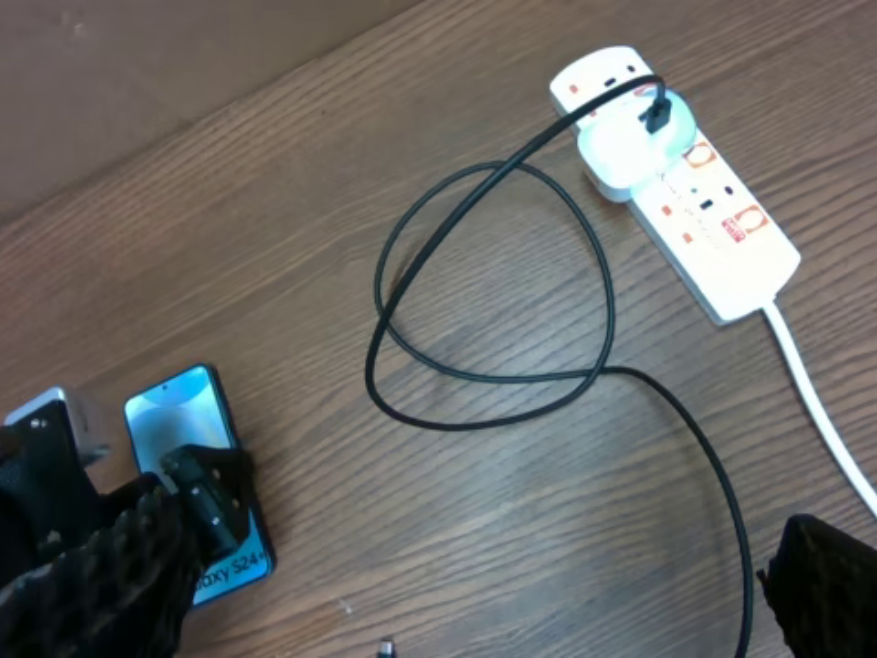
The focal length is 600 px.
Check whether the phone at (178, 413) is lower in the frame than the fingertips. No.
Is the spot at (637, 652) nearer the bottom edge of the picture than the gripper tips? Yes.
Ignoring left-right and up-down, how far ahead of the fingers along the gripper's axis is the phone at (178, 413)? Roughly 0.287 m ahead of the tips.
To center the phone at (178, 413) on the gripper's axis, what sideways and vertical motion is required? Go 0.228 m to the left and 0.163 m down.
